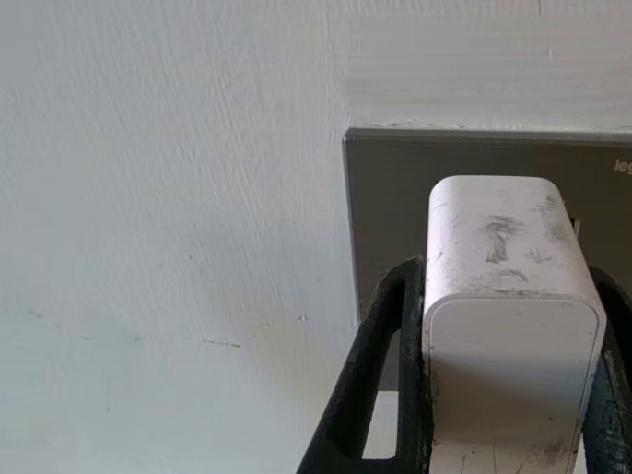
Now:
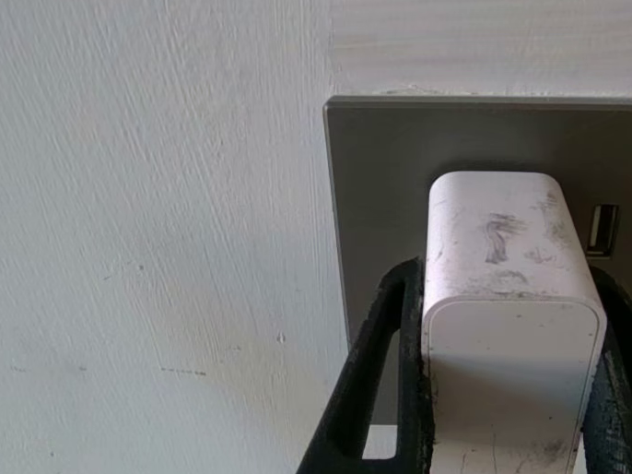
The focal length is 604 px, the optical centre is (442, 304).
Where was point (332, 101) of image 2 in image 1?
[349, 133]
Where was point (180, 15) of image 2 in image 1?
[229, 62]
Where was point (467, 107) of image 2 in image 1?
[456, 139]
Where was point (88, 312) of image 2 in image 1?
[145, 293]
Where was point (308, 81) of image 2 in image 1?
[330, 114]
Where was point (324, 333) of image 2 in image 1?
[339, 314]
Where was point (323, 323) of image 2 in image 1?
[338, 306]
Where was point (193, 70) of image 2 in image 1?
[238, 104]
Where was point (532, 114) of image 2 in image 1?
[507, 146]
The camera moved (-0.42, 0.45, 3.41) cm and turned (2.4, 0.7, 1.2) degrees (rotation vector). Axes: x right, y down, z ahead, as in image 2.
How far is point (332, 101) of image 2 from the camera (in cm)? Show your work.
In image 1: (349, 133)
Lens distortion: small
With the camera's turn undone = (349, 133) rotated by (-2.4, -0.7, -1.2) degrees = (339, 162)
Shift in y = 162 − 101 = 61 px
Pixels from centre = 162 − 304 = -142 px
Depth = (focal length × move down − pixels from centre × move ahead) / shift = (604 × 0.45 − (-142) × 3.41) / 61 = (271.8 − (-484.22)) / 61 = 756.02 / 61 = 12.4 cm
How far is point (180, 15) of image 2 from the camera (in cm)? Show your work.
In image 1: (229, 62)
Lens distortion: small
With the camera's turn undone = (229, 62) rotated by (-2.4, -0.7, -1.2) degrees = (219, 94)
Shift in y = 94 − 15 = 79 px
Pixels from centre = 94 − 304 = -210 px
Depth = (focal length × move down − pixels from centre × move ahead) / shift = (604 × 0.45 − (-210) × 3.41) / 79 = (271.8 − (-716.1)) / 79 = 987.9 / 79 = 12.5 cm
